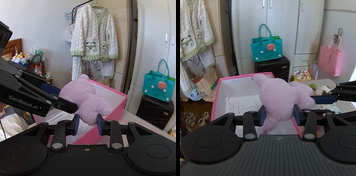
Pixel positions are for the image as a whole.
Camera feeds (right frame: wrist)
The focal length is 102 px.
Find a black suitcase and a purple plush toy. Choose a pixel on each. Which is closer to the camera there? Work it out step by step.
Black suitcase: at (273, 67), depth: about 98.8 cm
Purple plush toy: at (278, 94), depth: about 14.8 cm
Compare the depths: 14.8 < 98.8
Closer to the camera: purple plush toy
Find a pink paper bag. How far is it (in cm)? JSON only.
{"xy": [330, 61], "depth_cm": 96.4}
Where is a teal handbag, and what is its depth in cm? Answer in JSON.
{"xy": [267, 48], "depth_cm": 88.5}
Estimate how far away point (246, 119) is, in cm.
8.9
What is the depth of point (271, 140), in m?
0.054
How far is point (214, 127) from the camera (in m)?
0.061
